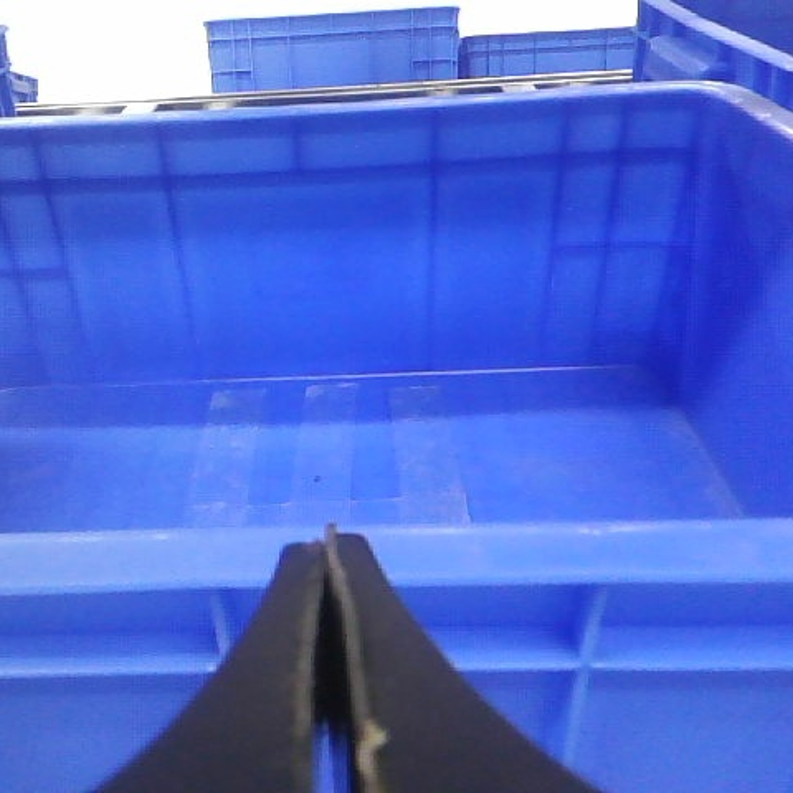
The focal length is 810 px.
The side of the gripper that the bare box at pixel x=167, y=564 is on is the left.
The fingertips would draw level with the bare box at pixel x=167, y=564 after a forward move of 0.029m.
